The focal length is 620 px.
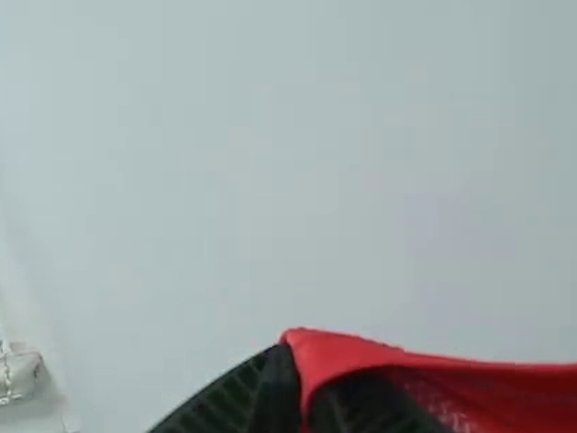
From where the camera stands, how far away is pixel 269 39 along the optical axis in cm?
50.6

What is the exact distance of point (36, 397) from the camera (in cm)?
58.5

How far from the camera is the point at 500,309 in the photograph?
54.2 cm

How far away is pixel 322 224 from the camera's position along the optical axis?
1.753ft

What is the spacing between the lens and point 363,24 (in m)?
0.499

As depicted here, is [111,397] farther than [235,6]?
Yes

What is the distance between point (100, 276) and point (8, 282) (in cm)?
7.9

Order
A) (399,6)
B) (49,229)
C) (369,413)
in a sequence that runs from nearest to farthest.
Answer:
1. (369,413)
2. (399,6)
3. (49,229)

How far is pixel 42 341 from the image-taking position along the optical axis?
0.571 meters

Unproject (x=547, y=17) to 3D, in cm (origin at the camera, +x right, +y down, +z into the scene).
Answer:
(20.3, -15.7, 49.0)

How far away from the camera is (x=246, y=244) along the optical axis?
21.31 inches

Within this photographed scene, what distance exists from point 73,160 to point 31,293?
0.126 m

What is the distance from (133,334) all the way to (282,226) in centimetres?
16.7

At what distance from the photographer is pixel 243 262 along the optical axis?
21.46 inches

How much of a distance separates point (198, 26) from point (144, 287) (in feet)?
0.730

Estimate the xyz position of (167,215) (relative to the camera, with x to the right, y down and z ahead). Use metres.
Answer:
(-0.102, 0.000, 0.540)

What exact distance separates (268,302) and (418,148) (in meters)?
0.187

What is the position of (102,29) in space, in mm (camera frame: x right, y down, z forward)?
(-143, -145, 511)

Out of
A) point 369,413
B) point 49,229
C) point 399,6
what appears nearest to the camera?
point 369,413

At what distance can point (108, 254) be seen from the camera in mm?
550

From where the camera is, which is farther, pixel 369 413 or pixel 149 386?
pixel 149 386

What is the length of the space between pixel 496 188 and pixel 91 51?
0.345 metres

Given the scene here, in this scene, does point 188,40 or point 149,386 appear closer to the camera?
point 188,40
